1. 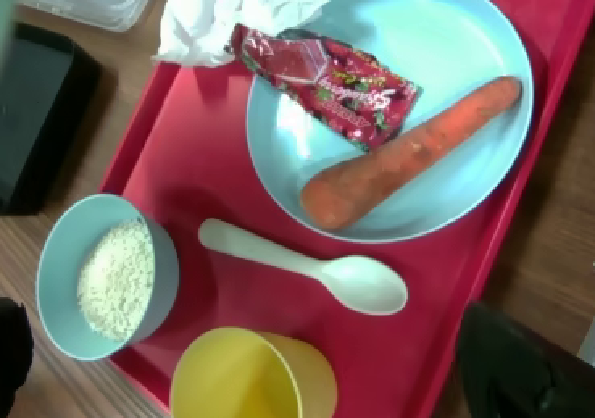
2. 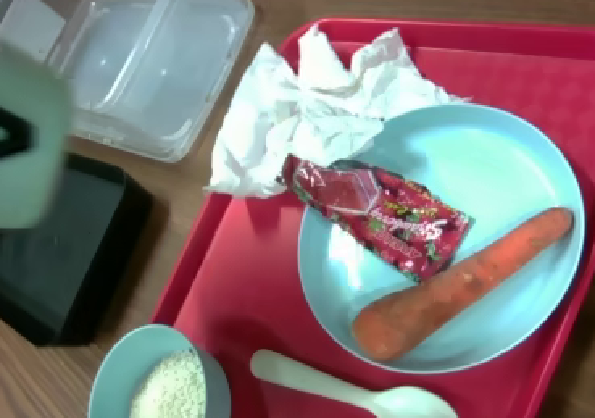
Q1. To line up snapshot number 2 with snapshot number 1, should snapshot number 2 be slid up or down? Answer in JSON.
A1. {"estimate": "up"}

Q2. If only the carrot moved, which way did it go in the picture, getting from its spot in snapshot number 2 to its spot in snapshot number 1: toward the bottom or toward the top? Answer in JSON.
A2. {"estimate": "toward the top"}

